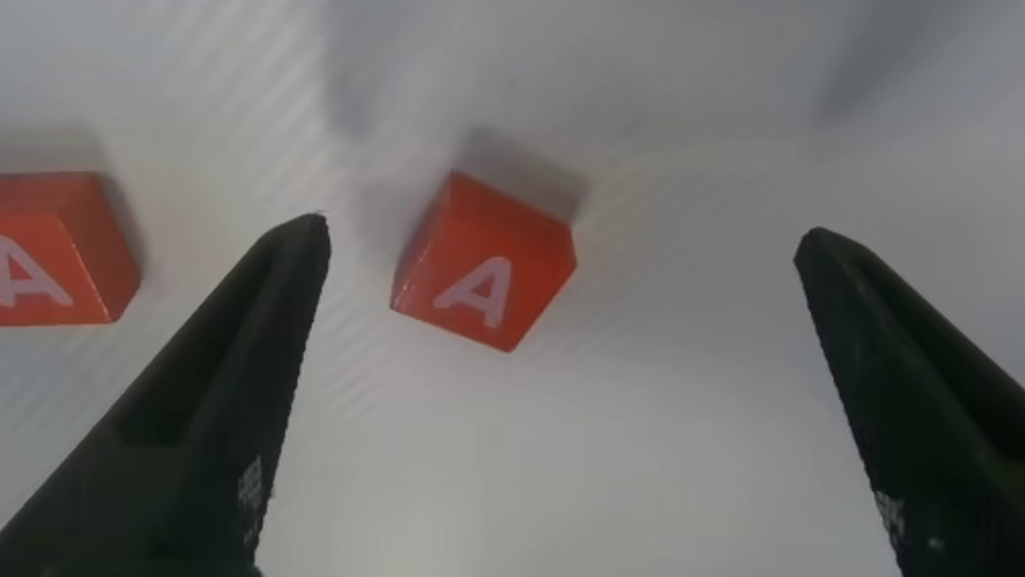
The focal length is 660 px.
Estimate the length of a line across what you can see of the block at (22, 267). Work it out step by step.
Real size ~ 3.1 cm
Opposite edges: (20, 176), (24, 325)
Size in pixels = sqrt((24 - 20)**2 + (325 - 176)**2) = 149 px
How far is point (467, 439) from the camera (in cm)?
18.7
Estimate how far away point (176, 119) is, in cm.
12.7
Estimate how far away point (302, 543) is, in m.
0.216
